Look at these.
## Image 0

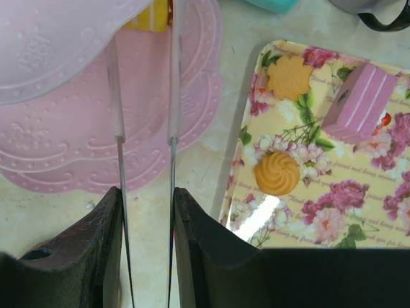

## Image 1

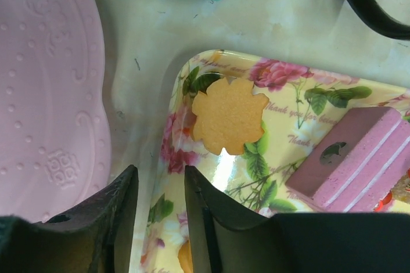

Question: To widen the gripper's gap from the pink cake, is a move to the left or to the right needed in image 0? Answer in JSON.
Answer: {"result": "left"}

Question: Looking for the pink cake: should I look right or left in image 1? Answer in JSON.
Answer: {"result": "right"}

